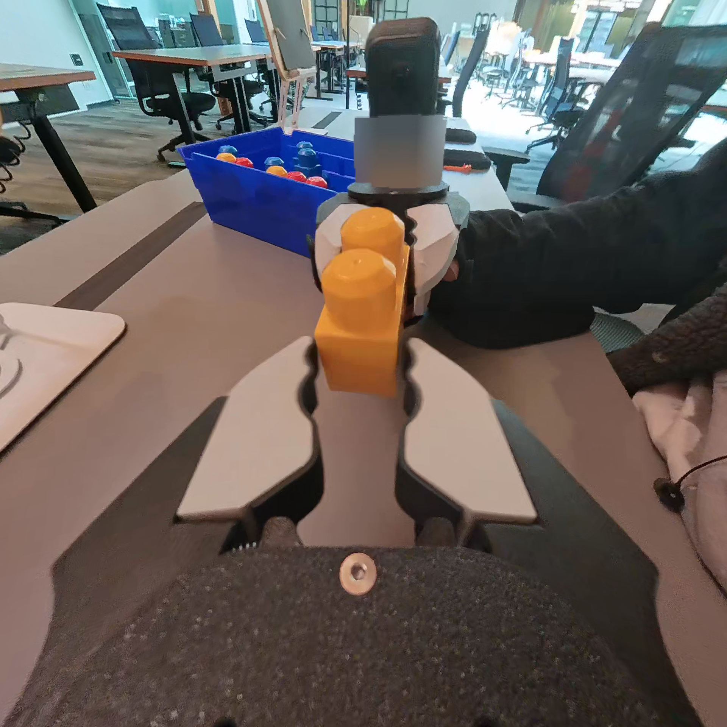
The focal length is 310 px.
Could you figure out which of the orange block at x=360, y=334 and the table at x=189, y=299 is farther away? table
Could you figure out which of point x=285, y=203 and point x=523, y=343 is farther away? point x=285, y=203
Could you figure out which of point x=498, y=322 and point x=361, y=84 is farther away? point x=361, y=84
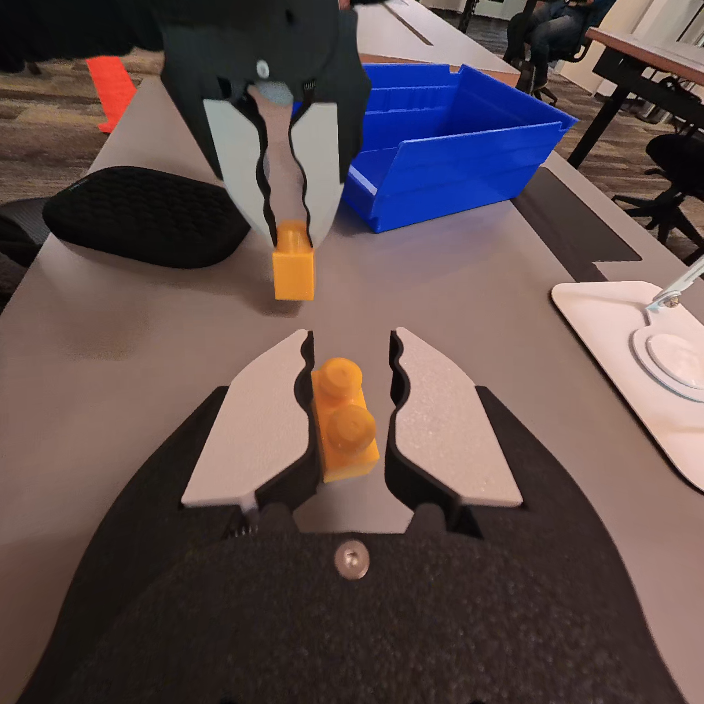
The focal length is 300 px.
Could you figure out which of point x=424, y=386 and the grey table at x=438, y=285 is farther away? grey table at x=438, y=285
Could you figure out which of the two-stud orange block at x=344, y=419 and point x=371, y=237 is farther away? point x=371, y=237
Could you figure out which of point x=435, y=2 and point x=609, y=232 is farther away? point x=435, y=2
